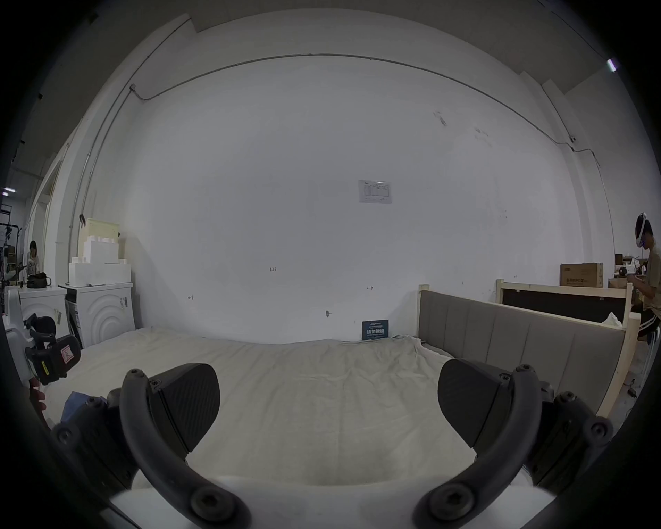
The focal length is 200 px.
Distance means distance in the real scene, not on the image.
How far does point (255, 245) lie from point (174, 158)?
1.174 meters

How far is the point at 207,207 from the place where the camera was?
3.917 feet

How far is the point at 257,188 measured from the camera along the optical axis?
1213mm

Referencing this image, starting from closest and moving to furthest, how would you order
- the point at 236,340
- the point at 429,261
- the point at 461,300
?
the point at 461,300, the point at 236,340, the point at 429,261

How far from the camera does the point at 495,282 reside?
1277 mm

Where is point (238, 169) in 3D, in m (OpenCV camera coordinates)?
(-0.657, -0.678, 1.210)

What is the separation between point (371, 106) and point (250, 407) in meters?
2.021

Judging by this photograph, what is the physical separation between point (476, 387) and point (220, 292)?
4.552 ft

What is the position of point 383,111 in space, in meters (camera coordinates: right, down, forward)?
(0.434, -1.262, 1.272)

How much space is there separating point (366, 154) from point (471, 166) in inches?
38.52

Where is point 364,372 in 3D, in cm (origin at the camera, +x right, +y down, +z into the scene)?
(14.5, 45.8, 74.9)

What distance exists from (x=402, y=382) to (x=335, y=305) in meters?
0.663

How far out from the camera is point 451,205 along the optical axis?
127.2 centimetres

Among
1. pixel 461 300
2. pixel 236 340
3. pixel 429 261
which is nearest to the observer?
pixel 461 300

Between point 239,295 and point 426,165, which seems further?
point 426,165

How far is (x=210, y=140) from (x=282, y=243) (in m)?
1.098

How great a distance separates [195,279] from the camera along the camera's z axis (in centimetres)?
117.9

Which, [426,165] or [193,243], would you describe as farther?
[426,165]

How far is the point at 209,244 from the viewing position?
1190mm

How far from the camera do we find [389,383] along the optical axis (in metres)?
0.637

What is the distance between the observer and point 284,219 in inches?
47.90

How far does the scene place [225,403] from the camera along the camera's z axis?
1.610 feet

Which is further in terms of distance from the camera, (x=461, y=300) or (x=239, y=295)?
(x=239, y=295)
